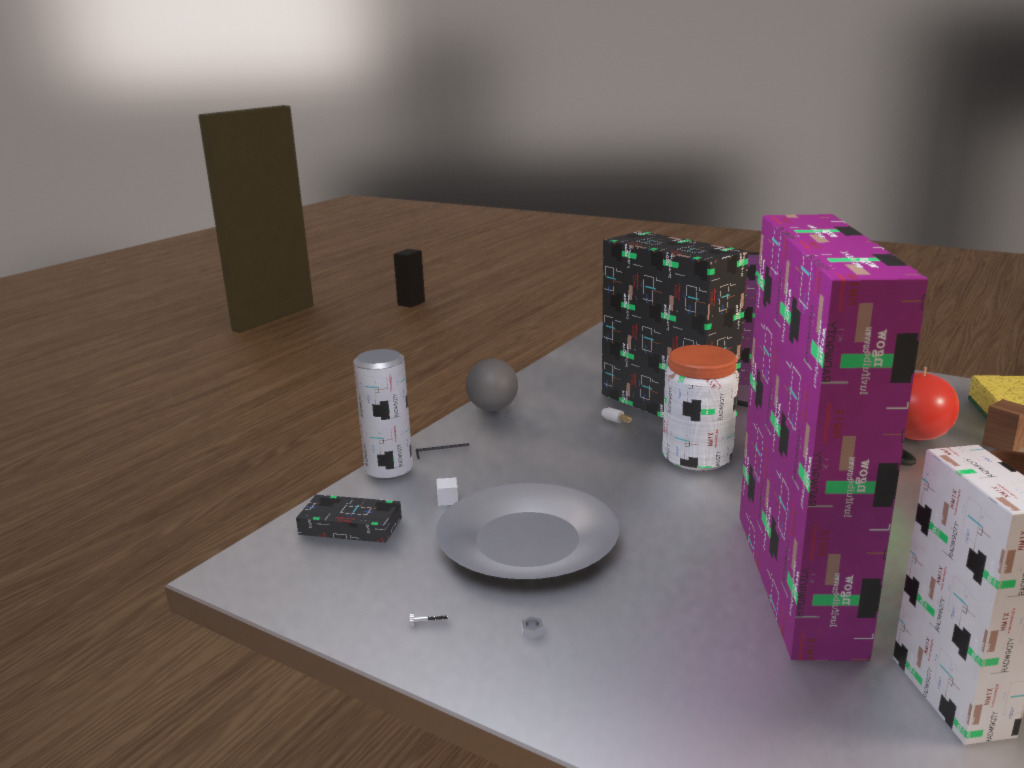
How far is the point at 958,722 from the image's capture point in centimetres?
58.1

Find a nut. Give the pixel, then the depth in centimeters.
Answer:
(532, 627), 70.4 centimeters

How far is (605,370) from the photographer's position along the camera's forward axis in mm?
1133

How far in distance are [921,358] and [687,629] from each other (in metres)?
2.94

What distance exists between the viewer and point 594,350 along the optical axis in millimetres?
1313

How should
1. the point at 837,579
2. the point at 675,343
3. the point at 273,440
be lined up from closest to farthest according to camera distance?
the point at 837,579 → the point at 675,343 → the point at 273,440

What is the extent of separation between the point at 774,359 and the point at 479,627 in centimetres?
32.1

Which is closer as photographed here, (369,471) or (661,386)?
(369,471)

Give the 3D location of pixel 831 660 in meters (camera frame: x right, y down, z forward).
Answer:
(0.240, 0.207, 0.657)

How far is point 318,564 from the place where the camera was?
2.621ft

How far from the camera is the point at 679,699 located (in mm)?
625

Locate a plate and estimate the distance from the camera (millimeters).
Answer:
(527, 530), 835 millimeters

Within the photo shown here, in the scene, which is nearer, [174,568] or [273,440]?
[174,568]

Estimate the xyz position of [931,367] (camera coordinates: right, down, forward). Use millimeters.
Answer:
(1527, -60, 3188)

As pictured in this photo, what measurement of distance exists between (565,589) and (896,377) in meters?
0.33

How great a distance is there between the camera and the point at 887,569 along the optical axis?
76.6 cm

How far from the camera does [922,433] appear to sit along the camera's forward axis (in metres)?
0.97

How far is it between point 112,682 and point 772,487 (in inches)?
59.92

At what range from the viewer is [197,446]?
2.75m
